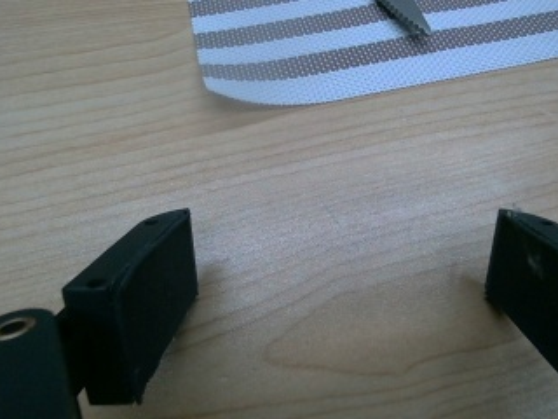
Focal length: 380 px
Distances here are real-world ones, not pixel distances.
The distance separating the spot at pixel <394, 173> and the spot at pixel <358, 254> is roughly 3.1 cm.
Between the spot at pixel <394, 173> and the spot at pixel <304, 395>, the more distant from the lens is the spot at pixel <394, 173>.
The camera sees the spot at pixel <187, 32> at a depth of 15.7 cm.
